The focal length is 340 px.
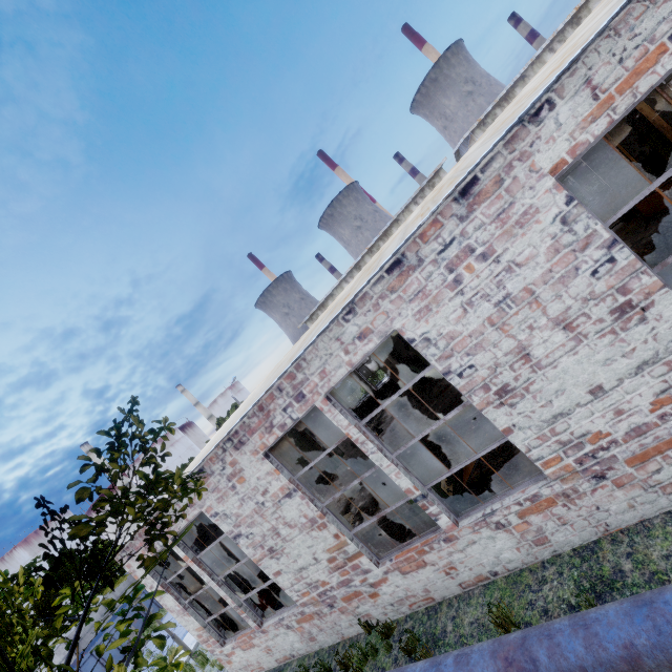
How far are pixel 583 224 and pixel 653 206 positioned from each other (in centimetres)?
1071

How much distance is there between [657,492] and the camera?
447 centimetres

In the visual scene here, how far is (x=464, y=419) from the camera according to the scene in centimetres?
1066

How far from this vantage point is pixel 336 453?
1805 centimetres

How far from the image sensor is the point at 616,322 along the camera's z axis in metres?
4.02

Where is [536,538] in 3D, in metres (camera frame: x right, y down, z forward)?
(3.12, 3.15, 5.23)

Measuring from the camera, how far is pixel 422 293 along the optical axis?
4617 millimetres

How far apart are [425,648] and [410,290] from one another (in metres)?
6.10

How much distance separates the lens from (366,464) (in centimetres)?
955

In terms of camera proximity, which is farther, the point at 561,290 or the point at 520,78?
the point at 520,78

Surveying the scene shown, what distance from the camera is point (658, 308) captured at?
12.6 feet

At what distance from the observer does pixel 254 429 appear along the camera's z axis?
20.9 ft

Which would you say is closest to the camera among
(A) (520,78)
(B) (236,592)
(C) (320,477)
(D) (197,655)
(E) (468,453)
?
(E) (468,453)

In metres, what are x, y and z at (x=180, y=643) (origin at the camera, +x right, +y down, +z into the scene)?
(-6.05, 11.92, 13.04)

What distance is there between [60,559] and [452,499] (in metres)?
5.95

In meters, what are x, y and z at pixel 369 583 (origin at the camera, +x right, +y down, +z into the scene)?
(0.66, 4.92, 6.69)

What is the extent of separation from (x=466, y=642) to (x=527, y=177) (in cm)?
678

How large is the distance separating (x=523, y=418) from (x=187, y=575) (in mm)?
10865

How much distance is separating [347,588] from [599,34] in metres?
9.19

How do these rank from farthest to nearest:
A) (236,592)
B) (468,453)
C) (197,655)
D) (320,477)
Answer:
(320,477) → (197,655) → (236,592) → (468,453)

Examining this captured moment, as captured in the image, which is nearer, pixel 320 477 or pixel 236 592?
pixel 236 592

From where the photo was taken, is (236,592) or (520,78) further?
(520,78)

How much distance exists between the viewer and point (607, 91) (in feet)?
11.2
